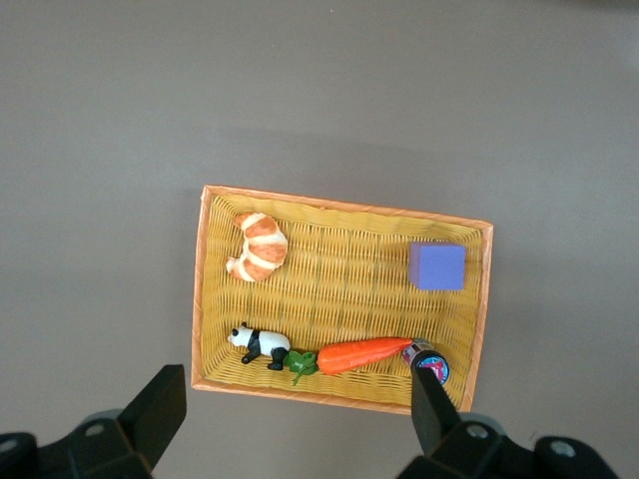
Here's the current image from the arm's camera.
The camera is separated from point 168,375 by 13.8 cm.
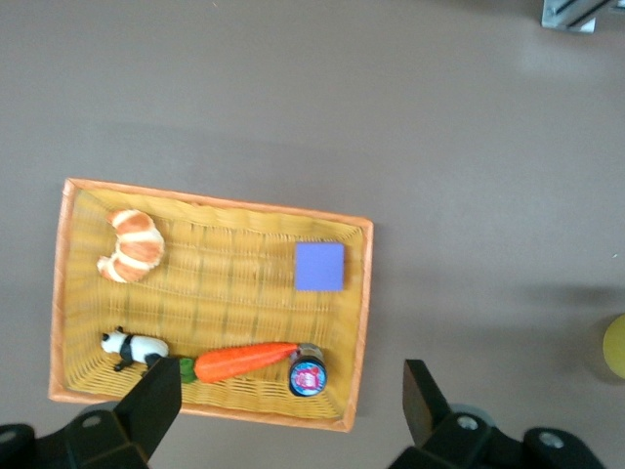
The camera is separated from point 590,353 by 58.4 cm.
